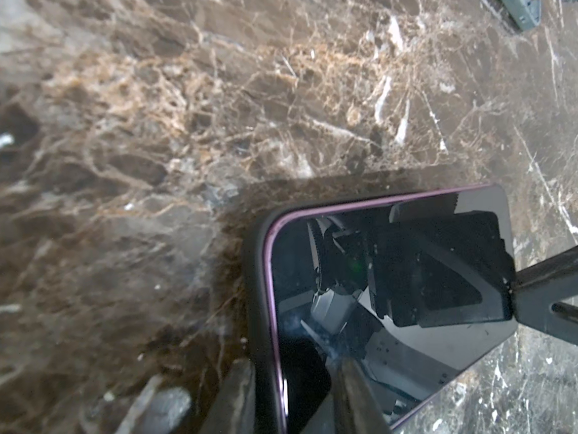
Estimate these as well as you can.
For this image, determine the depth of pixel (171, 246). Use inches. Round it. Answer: About 4 in.
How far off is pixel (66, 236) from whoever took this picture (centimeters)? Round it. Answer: About 8 cm.
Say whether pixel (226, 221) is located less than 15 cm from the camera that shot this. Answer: Yes.
